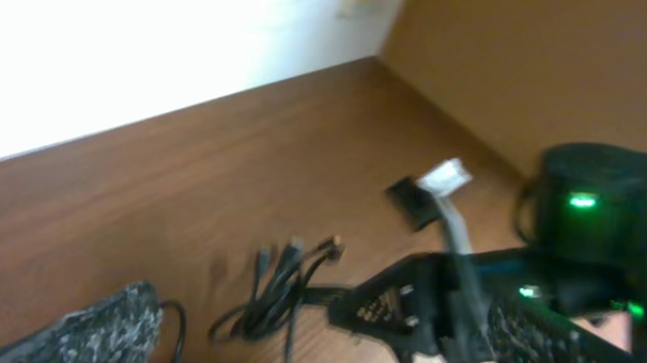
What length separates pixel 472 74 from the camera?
809mm

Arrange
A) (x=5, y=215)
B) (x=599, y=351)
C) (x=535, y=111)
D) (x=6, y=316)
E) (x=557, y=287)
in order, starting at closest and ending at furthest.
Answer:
(x=599, y=351)
(x=557, y=287)
(x=6, y=316)
(x=5, y=215)
(x=535, y=111)

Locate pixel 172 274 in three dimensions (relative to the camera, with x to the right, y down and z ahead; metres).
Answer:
(-0.177, 0.110, 0.411)

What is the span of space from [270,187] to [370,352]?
27.2cm

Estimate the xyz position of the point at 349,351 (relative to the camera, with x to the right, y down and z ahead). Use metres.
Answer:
(0.031, 0.207, 0.419)

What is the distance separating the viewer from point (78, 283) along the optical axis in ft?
1.229

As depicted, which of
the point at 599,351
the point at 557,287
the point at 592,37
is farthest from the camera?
the point at 592,37

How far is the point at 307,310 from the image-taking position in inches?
17.15

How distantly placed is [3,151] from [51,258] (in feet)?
0.538

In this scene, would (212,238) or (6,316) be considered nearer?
(6,316)

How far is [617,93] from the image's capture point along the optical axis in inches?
25.21

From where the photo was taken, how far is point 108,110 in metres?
0.492

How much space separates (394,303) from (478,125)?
28.16 inches

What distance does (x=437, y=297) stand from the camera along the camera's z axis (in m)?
0.235

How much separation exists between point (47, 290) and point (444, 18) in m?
0.877

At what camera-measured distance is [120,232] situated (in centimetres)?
42.3

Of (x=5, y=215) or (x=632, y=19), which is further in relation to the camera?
(x=632, y=19)

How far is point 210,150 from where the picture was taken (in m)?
0.550

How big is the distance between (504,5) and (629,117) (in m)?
0.328

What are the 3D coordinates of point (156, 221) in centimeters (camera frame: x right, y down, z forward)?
(-21.3, 5.1, 44.7)

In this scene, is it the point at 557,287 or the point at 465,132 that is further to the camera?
the point at 465,132

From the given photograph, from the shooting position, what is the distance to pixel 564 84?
2.276ft

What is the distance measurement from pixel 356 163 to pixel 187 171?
29.1cm
